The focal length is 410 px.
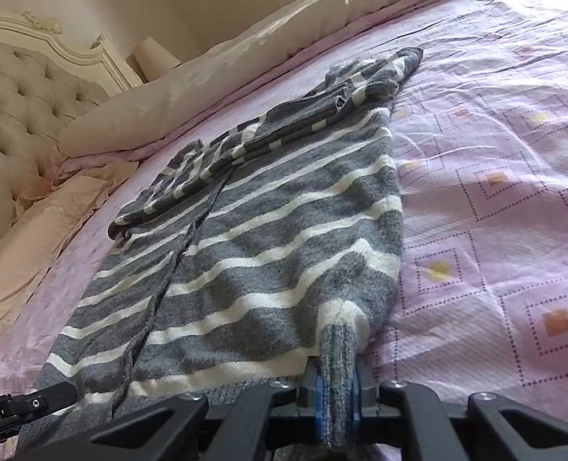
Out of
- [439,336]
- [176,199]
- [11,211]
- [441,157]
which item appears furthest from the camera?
[11,211]

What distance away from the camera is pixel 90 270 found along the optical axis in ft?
1.61

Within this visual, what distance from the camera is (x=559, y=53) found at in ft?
0.79

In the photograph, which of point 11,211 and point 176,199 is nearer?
point 176,199

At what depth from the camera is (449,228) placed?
7.18 inches

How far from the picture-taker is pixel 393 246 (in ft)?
0.61

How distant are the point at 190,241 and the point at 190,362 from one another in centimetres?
12.6

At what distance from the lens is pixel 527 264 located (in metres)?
0.14

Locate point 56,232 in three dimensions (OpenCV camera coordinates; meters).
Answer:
(-0.544, -0.006, 0.872)

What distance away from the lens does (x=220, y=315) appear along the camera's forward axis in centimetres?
22.7

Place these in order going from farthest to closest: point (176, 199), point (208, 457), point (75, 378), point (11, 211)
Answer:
point (11, 211) → point (176, 199) → point (75, 378) → point (208, 457)

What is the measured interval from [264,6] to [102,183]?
1.85 meters

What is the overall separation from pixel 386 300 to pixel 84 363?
25.0cm

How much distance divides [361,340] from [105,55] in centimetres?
209.0

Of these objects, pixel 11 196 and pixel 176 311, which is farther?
pixel 11 196

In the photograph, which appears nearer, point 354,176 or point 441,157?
point 441,157

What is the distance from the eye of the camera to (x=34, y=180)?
122.9 cm

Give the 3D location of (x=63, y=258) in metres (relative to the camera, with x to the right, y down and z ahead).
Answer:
(-0.443, 0.046, 0.737)

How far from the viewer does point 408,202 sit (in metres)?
0.21

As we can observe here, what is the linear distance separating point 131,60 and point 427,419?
2334 millimetres

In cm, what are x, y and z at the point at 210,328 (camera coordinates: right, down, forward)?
(-4.2, 5.4, 22.5)

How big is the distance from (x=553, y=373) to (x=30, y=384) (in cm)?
44.9

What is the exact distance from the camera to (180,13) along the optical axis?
254.6 cm
